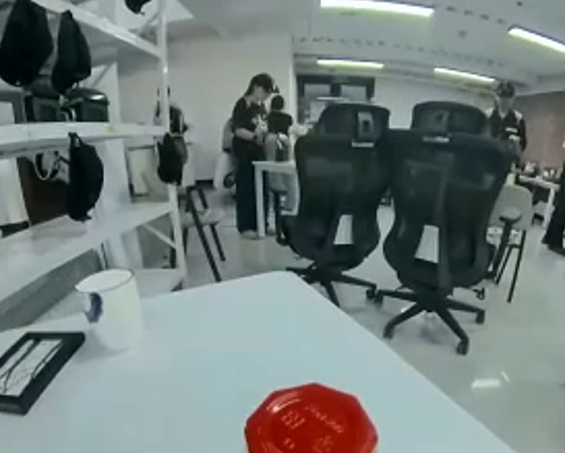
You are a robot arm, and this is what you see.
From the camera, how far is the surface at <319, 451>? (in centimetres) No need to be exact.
8 centimetres
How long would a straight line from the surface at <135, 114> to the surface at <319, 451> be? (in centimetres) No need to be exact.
582 centimetres
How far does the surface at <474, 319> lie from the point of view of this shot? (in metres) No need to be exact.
1.60 metres
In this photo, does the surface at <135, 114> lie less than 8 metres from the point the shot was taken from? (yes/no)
yes
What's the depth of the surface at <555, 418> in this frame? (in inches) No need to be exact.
33 inches
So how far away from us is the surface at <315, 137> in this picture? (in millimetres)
1311 millimetres
